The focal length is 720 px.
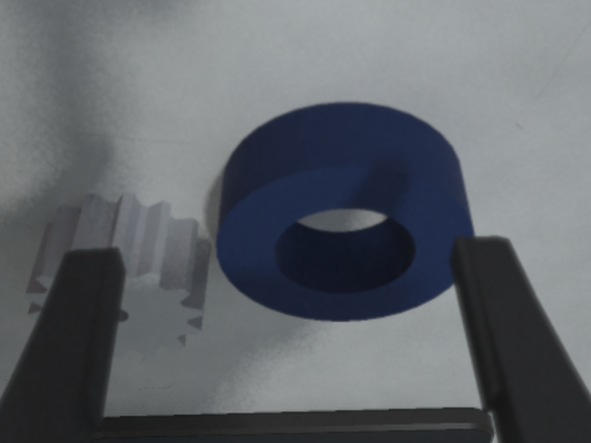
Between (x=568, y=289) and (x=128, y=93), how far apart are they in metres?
0.14

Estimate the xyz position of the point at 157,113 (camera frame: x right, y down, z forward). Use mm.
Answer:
(-30, -24, 155)

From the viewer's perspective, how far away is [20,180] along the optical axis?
17.2cm

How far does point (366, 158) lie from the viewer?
0.14 meters

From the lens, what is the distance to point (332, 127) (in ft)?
0.48

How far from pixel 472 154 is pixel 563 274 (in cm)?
5.8

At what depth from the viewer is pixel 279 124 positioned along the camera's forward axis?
0.503ft

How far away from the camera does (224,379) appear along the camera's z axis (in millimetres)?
252

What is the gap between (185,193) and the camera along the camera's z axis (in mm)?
176

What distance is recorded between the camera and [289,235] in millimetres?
179

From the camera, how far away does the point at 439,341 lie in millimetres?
231

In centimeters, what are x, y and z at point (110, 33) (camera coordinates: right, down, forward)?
(-3.6, -3.7, 13.9)
